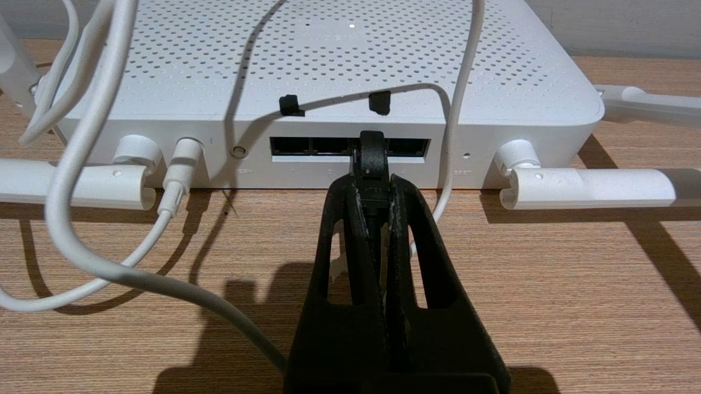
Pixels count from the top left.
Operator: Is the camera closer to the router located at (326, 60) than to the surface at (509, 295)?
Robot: no
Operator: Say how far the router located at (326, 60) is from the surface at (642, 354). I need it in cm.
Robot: My estimate is 15.0 cm.
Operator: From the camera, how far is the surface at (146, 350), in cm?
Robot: The surface at (146, 350) sits about 11.4 cm away.
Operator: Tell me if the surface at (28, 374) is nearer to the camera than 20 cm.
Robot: yes
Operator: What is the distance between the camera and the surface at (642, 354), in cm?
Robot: Estimated at 12.2 cm.
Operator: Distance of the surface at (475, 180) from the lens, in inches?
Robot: Looks like 6.4 in.
